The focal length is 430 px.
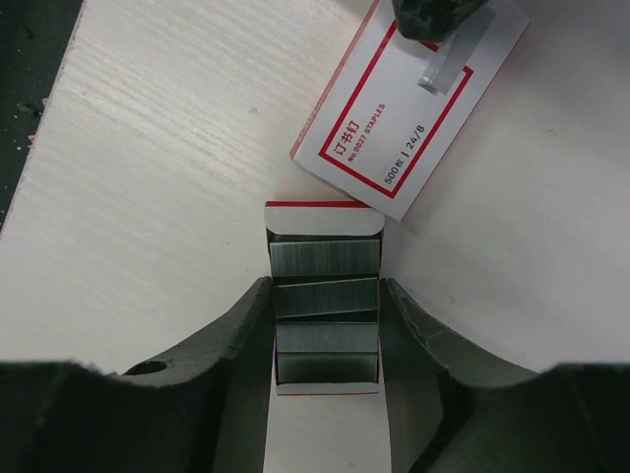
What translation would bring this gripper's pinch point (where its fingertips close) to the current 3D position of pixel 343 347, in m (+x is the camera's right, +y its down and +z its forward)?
(0.005, 0.022, 0.001)

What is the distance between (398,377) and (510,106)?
0.09m

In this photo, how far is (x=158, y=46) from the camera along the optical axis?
0.434ft

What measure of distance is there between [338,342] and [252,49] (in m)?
0.10

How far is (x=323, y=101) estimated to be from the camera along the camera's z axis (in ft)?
0.41

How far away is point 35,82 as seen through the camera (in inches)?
6.04

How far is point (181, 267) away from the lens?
0.508ft

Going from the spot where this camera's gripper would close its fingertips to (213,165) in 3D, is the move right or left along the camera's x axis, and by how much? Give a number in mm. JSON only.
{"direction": "left", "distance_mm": 38}

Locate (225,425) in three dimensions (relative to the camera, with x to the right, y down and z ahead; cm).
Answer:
(-1.4, 3.1, 7.0)

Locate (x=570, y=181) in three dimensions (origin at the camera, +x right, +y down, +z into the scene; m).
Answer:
(0.085, -0.018, 0.137)

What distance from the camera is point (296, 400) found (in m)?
0.17

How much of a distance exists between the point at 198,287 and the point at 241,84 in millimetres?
73

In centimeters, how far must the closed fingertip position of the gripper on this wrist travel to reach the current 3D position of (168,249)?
5.8

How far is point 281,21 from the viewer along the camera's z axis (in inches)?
5.02

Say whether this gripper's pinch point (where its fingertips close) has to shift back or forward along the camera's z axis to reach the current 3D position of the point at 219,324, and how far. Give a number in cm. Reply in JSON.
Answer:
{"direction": "back", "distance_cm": 4.9}

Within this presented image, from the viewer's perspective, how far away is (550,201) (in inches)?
5.48

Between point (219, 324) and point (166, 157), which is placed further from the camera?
point (166, 157)

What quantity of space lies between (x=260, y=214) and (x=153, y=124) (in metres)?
0.04

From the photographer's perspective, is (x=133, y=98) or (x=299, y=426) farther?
(x=299, y=426)

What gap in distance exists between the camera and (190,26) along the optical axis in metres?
0.13

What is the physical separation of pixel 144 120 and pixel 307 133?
0.181ft

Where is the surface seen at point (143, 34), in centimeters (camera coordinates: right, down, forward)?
(-5.2, -6.1, 13.1)

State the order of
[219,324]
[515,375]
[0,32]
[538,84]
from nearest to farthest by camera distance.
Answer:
[515,375]
[219,324]
[538,84]
[0,32]

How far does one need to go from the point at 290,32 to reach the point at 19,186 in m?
0.11

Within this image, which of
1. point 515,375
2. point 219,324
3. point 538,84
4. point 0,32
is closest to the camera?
point 515,375

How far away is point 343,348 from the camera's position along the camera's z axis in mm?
150

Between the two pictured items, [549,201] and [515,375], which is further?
[549,201]
